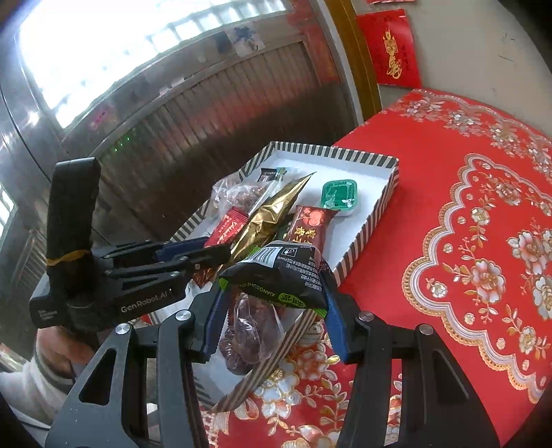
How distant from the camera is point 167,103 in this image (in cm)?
34.4

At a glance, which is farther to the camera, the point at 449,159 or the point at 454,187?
the point at 449,159

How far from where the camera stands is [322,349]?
0.157 m

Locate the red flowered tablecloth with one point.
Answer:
[465,241]

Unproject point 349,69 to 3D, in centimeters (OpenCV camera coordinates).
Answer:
(23.4, -48.0, 49.2)

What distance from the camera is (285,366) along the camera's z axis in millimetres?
159

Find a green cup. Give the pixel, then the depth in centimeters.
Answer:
(340, 198), 23.4 centimeters

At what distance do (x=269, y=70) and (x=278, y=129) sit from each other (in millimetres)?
160

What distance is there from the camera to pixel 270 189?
243mm

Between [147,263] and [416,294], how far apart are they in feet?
0.822

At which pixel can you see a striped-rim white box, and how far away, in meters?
(380,210), 0.202 meters

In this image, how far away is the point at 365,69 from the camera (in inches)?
19.57

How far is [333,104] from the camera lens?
568mm

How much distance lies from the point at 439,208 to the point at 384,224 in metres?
0.076

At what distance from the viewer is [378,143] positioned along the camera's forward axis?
30.6 centimetres

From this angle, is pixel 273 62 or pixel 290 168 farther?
pixel 273 62

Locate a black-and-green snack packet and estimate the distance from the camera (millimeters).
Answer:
(279, 276), 97 millimeters

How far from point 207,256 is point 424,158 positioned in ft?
1.026

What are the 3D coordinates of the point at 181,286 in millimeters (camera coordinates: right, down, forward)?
(-59, 39, 124)

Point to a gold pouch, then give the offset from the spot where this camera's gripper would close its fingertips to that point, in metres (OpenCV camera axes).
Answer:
(273, 214), offset (-0.002, -0.049, 0.111)

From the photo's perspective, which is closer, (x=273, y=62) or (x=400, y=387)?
(x=400, y=387)

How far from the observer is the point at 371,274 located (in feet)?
0.605
